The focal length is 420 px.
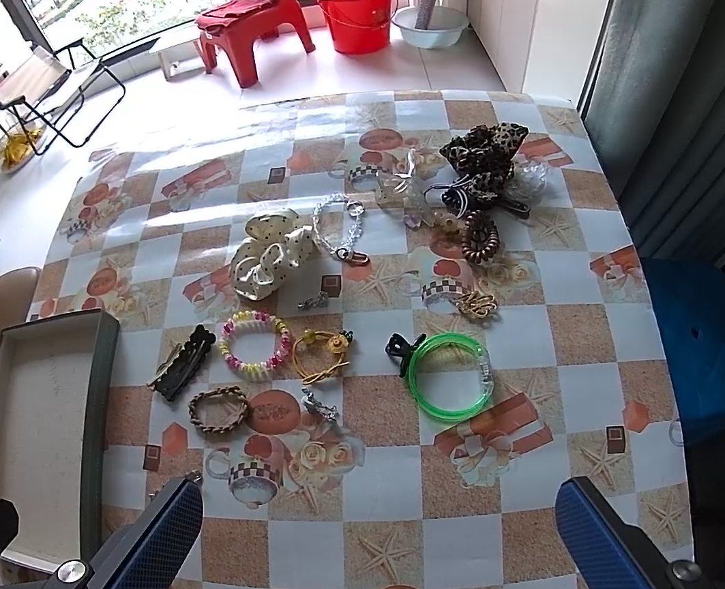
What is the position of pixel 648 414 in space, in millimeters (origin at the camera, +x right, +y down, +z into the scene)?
(270, 103, 317)

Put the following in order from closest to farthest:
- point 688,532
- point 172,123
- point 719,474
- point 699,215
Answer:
point 688,532, point 699,215, point 719,474, point 172,123

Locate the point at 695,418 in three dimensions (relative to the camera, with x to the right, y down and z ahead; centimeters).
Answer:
(45.9, 14.9, 42.4)

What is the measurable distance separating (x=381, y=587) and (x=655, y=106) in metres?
0.588

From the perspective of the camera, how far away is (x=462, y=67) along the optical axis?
59.41 inches

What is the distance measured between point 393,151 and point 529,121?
0.643 ft

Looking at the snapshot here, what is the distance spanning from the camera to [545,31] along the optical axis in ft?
2.072

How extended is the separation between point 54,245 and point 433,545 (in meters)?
0.639

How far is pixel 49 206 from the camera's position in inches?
57.45

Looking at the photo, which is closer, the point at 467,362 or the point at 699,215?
the point at 467,362

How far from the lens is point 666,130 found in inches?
16.11

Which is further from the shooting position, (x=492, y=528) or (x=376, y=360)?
(x=376, y=360)

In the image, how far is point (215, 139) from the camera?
54.4 centimetres

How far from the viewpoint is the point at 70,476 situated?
341 mm

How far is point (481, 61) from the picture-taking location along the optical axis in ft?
5.002

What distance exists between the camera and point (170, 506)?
90mm

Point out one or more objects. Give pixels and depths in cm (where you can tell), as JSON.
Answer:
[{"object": "leopard scrunchie", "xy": [484, 160], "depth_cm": 43.0}, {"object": "tray", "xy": [99, 429], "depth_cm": 35.8}, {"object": "green bangle", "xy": [450, 378]}]

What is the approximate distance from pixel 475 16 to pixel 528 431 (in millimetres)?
1789
